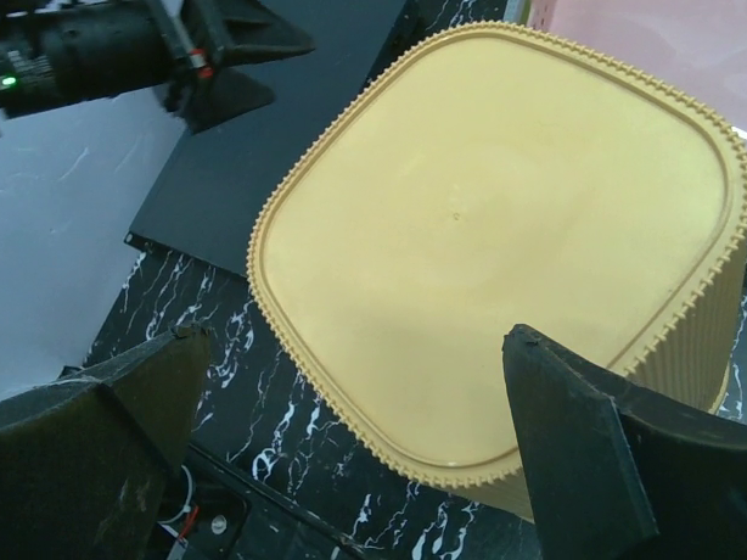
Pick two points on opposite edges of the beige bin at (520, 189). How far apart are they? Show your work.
Actual size ≈ 19.6 cm
Edge pixels: (349, 425), (698, 103)
Size in pixels = √((698 - 349)² + (425 - 103)²) = 475 px
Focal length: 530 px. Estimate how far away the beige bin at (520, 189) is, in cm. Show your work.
Depth = focal length × actual size / size in pixels = 530 × 19.6 / 475 = 21.9 cm
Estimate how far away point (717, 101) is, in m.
0.46
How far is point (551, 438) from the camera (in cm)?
11.0
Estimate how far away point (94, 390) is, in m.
0.09
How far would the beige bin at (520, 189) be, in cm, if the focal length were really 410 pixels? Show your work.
Depth = focal length × actual size / size in pixels = 410 × 19.6 / 475 = 16.9 cm
